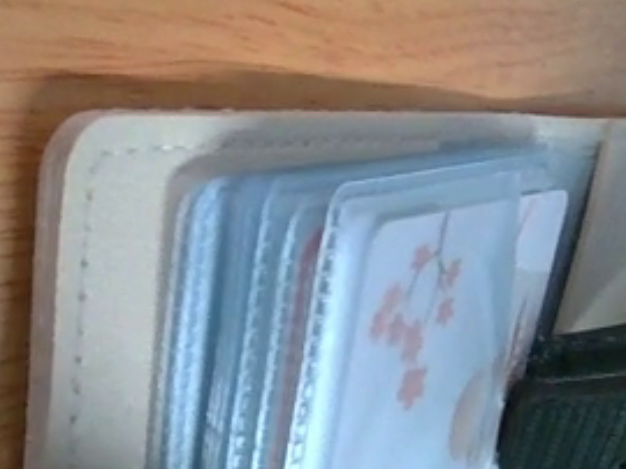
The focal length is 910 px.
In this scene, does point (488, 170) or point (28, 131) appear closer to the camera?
point (28, 131)

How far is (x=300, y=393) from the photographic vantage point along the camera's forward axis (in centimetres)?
8.8

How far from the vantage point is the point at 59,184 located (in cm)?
7.5

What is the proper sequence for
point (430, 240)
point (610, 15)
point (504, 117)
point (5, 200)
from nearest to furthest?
point (5, 200), point (430, 240), point (504, 117), point (610, 15)

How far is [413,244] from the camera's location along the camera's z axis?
0.313 feet

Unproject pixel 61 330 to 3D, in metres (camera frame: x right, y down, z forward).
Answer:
(-0.022, 0.008, 0.077)

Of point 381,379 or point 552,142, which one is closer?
point 381,379

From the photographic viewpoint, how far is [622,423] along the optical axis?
0.410 feet

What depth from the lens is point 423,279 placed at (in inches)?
3.89

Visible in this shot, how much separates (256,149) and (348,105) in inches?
0.76

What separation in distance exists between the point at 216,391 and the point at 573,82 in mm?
88

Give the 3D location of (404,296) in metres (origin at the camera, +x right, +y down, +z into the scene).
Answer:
(0.009, 0.007, 0.097)

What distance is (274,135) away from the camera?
3.69 inches

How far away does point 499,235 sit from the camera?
4.33 inches

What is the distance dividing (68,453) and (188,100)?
0.04m

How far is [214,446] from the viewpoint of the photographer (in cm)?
8.8

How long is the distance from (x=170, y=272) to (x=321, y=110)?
0.03 meters

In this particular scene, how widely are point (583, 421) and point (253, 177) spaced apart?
6.6 centimetres

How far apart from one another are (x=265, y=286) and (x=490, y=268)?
0.04 metres

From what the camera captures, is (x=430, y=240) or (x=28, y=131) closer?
(x=28, y=131)

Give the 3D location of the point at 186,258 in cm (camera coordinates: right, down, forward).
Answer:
(-1.2, 0.2, 8.3)

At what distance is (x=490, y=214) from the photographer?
4.22 inches

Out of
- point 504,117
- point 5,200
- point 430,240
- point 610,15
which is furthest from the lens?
point 610,15
